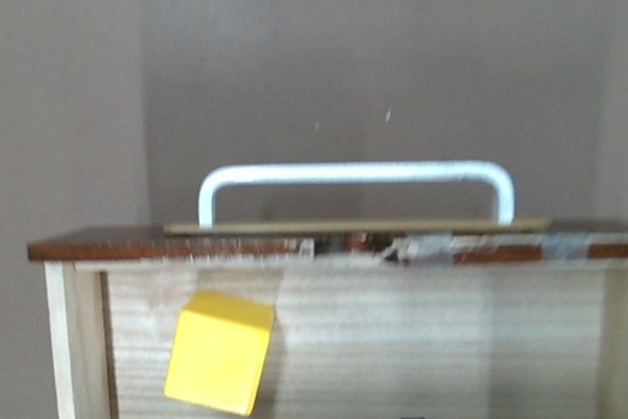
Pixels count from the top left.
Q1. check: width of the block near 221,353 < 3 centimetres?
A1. Nope

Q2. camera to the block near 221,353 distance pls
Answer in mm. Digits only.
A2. 289

